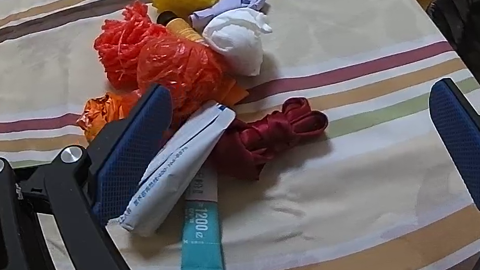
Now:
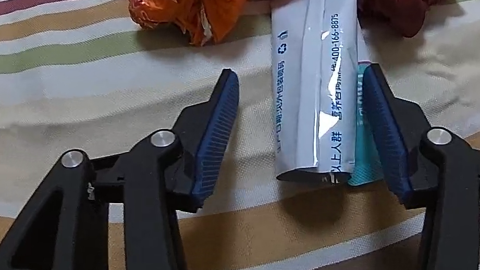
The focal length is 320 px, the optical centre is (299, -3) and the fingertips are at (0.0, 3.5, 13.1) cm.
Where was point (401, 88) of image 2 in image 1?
[242, 222]
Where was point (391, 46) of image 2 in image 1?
[242, 186]
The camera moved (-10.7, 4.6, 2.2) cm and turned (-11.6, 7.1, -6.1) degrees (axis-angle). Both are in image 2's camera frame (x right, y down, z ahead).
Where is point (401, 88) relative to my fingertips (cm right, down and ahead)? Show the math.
Same point in image 1: (242, 222)
Lens distortion: too large to triangulate
Depth by eye ≈ 13.6 cm
Right of the camera ≈ 4.6 cm
Down from the camera ≈ 4.1 cm
From the fingertips = (right, down, depth) - fingertips = (4.6, 4.1, 13.6) - (0.0, 3.5, 13.1) = (4.6, 0.6, 0.5) cm
If I closed now, would that point be between the fingertips? maybe
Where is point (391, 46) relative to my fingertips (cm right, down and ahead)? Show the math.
Same point in image 1: (242, 186)
Lens distortion: large, but it has little effect on this depth
Without the rotation = (242, 186) rotated by (11.6, -7.1, 6.1) degrees = (191, 103)
Disparity in x = 191 - 391 = -200 px
Pixels from centre = 191 - 299 = -108 px
Depth = (focal length * move right - pixels from centre * move ahead) / disparity = (320 * (-10.7) - (-108) * 2.2) / (-200) = (-3424 - (-237.6)) / (-200) = -3186.4 / (-200) = 15.9 cm
Right of the camera = (x - centre x) * depth / focal length = (391 - 299) * 15.9 / 320 = 4.6 cm
Down from the camera = (y - centre y) * depth / focal length = (46 - (-3)) * 15.9 / 320 = 2.4 cm
From the fingertips = (right, down, depth) - fingertips = (4.6, 2.4, 15.9) - (0.0, 3.5, 13.1) = (4.6, -1.1, 2.8) cm
If I closed now, would that point be between the fingertips? no
